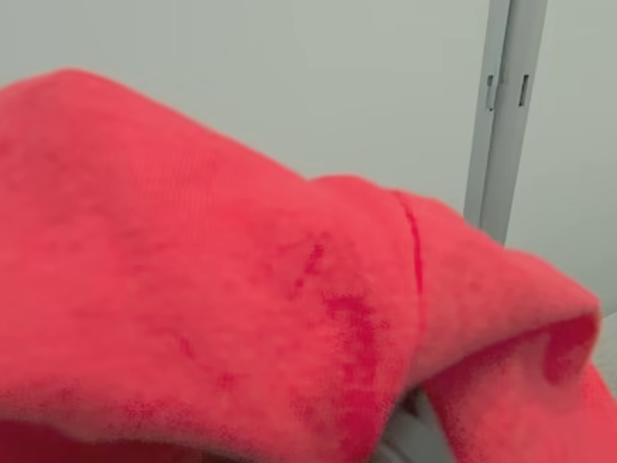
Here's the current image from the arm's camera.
Question: I need the actual distance from the point at column 55, row 384 to the point at column 124, row 68, not the on-screen one. Use centimeters. Round it.
Answer: 49 cm.

Question: depth check: the point at column 124, row 68 vs the point at column 383, row 401, which is farther
Answer: The point at column 124, row 68.

Question: What depth would a depth sensor at the camera report for the point at column 153, row 20 in centimeters? Round it.
Answer: 53 cm.

Question: Depth comparison between the point at column 472, row 202 and the point at column 55, row 384: which is farther?
Answer: The point at column 472, row 202.

Question: Depth of the point at column 466, row 23 from the viewer in centimeters? Round it.
Answer: 70 cm.

Question: How far off is the point at column 589, row 187 from whoever took this picture in centimeters? Round it.
Answer: 89 cm.

Question: The point at column 589, row 187 from the point at column 466, row 23, distance in centimeters? Round it.
Answer: 32 cm.

